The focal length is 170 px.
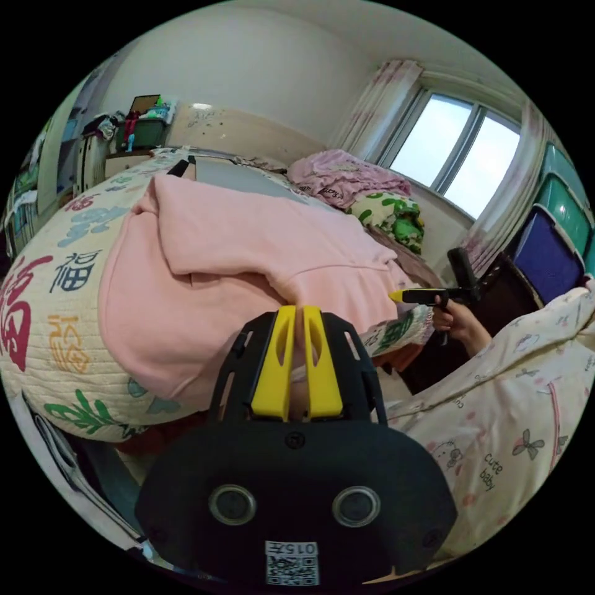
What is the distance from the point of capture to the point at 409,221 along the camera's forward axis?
4.931 ft

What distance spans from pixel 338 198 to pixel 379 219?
406 mm

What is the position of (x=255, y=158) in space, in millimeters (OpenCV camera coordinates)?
(-601, -1996, 1865)

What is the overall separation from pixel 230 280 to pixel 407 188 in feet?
6.882

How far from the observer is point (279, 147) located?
2.306 metres

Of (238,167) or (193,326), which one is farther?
(238,167)

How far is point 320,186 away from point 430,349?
160.7 cm

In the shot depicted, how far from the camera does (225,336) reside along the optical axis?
0.201 meters

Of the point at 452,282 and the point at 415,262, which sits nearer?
the point at 415,262

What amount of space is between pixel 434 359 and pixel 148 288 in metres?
1.559

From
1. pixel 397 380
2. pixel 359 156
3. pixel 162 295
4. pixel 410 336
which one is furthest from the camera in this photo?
pixel 359 156

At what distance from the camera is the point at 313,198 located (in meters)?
1.300

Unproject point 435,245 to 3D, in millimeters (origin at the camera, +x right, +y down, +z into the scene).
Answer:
(1578, -683, 1589)

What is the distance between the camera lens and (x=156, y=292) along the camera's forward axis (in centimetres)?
17.7

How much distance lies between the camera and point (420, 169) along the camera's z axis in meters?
1.678

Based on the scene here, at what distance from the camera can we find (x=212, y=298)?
0.210 metres

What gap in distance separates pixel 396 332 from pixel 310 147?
3586 mm

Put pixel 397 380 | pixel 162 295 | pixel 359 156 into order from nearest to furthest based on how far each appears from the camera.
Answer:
pixel 162 295, pixel 397 380, pixel 359 156

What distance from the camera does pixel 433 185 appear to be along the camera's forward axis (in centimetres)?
157.4

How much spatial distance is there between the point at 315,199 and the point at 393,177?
3.084 feet

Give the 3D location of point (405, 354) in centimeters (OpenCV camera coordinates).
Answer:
(74.9, 35.9, 107.5)

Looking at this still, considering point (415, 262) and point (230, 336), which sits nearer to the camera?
point (230, 336)

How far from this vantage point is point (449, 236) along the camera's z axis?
1439mm
